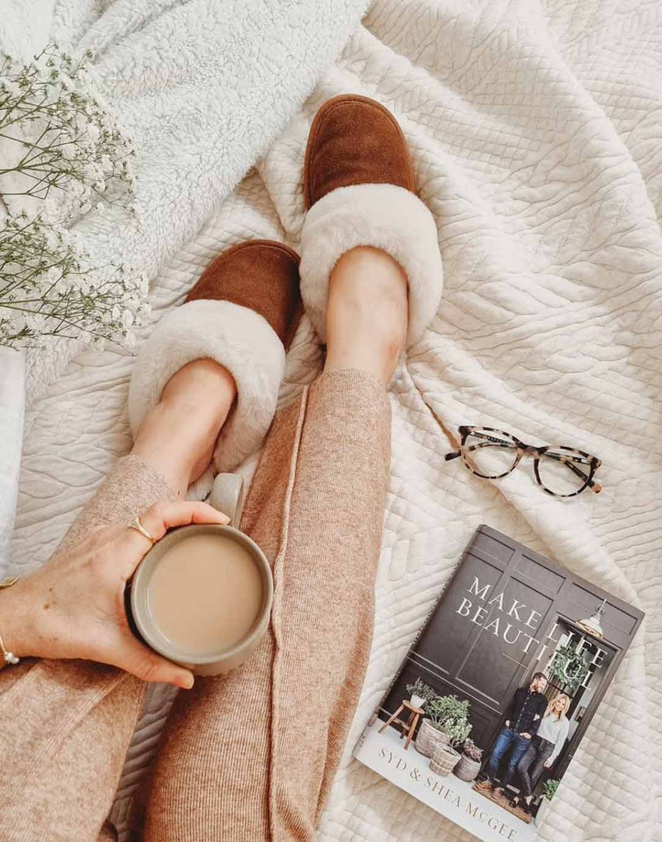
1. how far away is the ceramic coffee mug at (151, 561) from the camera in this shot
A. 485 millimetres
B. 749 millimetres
B
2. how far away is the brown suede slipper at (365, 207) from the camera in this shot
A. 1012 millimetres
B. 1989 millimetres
A
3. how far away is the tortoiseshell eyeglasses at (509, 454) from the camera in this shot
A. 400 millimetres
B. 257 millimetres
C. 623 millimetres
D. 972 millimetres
D
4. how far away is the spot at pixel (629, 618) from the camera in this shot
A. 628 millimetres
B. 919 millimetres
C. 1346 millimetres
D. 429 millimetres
B
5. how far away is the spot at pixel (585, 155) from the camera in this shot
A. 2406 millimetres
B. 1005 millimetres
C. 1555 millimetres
B
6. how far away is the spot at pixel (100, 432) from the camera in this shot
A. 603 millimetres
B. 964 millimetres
B
